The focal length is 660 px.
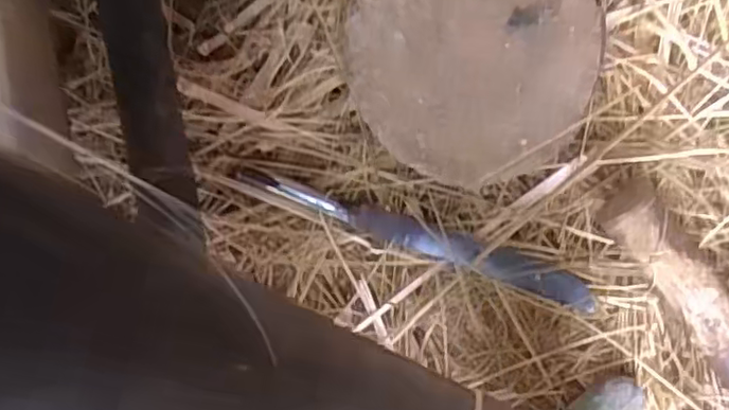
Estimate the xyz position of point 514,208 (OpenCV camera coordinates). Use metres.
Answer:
(0.185, 0.005, 0.798)

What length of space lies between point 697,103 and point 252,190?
0.53 meters

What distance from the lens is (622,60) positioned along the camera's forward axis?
73.3 centimetres

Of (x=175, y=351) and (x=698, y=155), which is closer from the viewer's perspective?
(x=175, y=351)

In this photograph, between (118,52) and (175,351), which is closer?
(175,351)

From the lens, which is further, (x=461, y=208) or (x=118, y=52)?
(x=461, y=208)

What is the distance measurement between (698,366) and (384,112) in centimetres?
49.7

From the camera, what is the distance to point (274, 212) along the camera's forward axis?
2.719 ft

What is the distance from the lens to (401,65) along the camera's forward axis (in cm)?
61.6

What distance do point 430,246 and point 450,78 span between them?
244 mm

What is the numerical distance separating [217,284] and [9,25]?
0.42 metres

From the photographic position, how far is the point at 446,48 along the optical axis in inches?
24.16

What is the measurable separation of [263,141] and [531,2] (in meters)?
0.37

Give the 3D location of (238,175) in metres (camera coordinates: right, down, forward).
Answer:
(-0.150, -0.034, 0.826)

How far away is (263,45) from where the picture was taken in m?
0.82

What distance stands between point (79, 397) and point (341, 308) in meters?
0.71

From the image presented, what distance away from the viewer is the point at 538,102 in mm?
636

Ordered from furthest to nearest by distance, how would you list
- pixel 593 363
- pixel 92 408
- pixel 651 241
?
1. pixel 593 363
2. pixel 651 241
3. pixel 92 408

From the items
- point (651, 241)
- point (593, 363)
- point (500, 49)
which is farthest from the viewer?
point (593, 363)

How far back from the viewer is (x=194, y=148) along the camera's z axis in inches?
32.18

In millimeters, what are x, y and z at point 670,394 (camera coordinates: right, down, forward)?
(371, 230, 762)

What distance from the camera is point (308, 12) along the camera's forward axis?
813mm

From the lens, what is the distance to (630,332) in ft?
2.54
